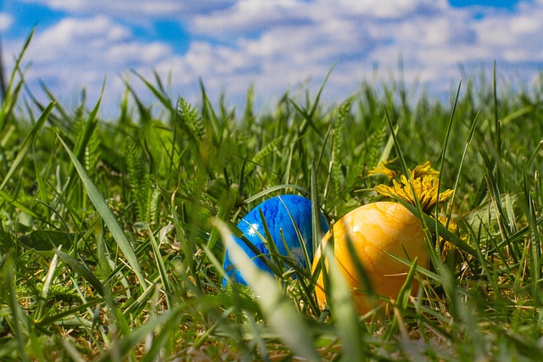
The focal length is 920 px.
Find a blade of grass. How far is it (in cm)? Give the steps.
Location: (109, 219)
Opposite edges: (58, 136), (146, 286)
Size in pixels = √((146 - 58)² + (286 - 136)²) = 174 px
Actual size ≈ 7.2 cm
Distance = focal length · actual size / size in pixels = 920 · 7.2 / 174 = 38.1 cm
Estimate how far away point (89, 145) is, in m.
0.54
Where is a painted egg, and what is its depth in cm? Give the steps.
Location: (375, 251)
Opposite edges: (321, 306), (408, 210)
Size in pixels = √((408 - 321)² + (306 - 210)²) = 130 px
Actual size ≈ 5.3 cm
Distance = focal length · actual size / size in pixels = 920 · 5.3 / 130 = 37.5 cm
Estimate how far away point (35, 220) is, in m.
0.52
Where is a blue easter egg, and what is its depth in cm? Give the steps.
Location: (275, 225)
Opposite edges: (223, 267), (310, 208)
Size in pixels = √((310 - 223)² + (267 - 208)²) = 105 px
Actual size ≈ 4.7 cm
Distance = focal length · actual size / size in pixels = 920 · 4.7 / 105 = 41.2 cm
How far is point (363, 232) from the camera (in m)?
0.38
